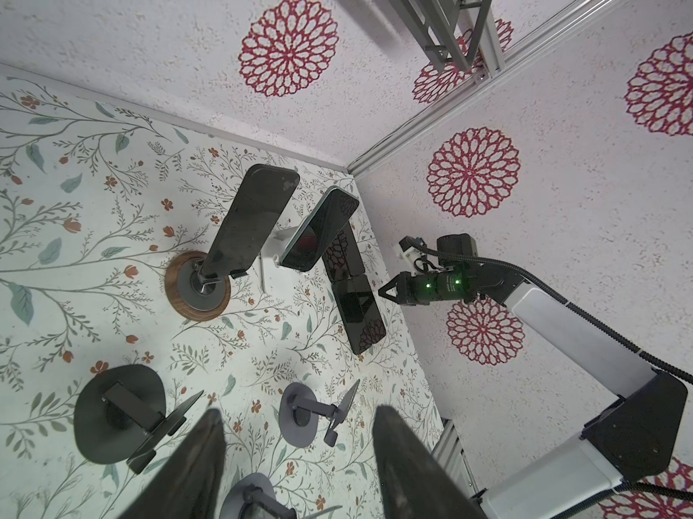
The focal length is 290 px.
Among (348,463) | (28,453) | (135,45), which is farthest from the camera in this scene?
(348,463)

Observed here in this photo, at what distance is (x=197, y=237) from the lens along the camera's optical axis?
0.400m

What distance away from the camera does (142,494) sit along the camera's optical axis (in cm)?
5.5

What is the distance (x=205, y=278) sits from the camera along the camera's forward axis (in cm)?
31.8

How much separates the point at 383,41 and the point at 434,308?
62.6 cm

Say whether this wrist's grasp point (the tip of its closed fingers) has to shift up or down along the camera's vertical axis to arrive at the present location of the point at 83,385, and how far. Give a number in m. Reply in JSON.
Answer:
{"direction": "down", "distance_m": 0.065}

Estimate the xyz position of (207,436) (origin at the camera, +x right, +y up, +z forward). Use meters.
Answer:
(-0.037, -0.044, 0.073)

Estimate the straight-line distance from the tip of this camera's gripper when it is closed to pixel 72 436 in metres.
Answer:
0.289

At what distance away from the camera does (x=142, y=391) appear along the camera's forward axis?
28.5cm

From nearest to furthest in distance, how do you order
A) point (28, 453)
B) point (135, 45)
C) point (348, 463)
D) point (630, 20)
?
point (28, 453) → point (135, 45) → point (348, 463) → point (630, 20)

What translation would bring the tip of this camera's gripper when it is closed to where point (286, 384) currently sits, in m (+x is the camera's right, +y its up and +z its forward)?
(-0.081, -0.132, 0.352)

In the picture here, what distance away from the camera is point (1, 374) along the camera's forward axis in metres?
0.205

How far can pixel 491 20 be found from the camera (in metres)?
0.567

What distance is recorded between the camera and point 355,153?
0.887 meters

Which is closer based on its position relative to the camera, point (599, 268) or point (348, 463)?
point (348, 463)

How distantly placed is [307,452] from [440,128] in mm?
784

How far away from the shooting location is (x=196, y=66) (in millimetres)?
412

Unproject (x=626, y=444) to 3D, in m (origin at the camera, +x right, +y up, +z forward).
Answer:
(0.349, -0.220, 0.433)

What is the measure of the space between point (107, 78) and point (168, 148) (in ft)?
0.365

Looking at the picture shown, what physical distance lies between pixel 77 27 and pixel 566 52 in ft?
2.888

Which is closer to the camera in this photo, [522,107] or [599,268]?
[599,268]

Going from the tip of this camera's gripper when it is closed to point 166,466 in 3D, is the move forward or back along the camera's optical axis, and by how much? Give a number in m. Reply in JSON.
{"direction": "back", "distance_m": 0.031}

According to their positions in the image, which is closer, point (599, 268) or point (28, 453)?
point (28, 453)

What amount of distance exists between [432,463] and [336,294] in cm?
55.5

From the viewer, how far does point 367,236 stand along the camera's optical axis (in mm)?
838

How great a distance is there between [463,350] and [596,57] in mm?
662

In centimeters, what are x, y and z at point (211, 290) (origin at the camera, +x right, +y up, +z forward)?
(-18.7, -4.0, 37.8)
